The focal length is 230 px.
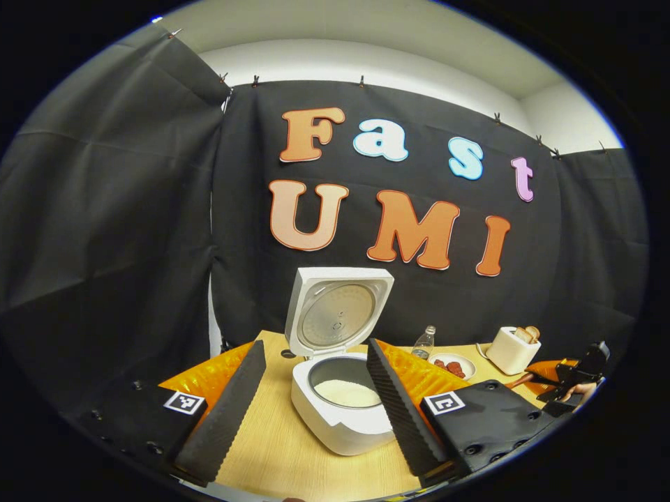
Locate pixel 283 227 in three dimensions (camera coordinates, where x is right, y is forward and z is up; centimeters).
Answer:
(-20.6, 87.9, 10.8)

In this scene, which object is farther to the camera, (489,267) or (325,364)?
(489,267)

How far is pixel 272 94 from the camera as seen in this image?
79.2 centimetres

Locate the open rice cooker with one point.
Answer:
[343, 404]

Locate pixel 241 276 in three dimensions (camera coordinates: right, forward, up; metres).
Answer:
(-0.413, 0.927, -0.129)

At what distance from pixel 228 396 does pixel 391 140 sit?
1000 mm

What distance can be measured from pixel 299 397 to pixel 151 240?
66.7 centimetres

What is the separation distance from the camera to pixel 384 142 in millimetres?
818

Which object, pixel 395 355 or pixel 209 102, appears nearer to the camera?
pixel 395 355

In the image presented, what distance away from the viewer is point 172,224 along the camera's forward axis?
24.91 inches

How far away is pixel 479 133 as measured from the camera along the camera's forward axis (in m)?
0.783

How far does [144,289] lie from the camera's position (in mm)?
507

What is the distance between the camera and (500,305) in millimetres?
859

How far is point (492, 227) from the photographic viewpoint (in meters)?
0.825

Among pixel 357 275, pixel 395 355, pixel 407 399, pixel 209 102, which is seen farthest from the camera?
pixel 209 102

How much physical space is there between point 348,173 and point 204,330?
3.381 ft

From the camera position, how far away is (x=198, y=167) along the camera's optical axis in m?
0.728

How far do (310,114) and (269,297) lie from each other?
0.957 metres
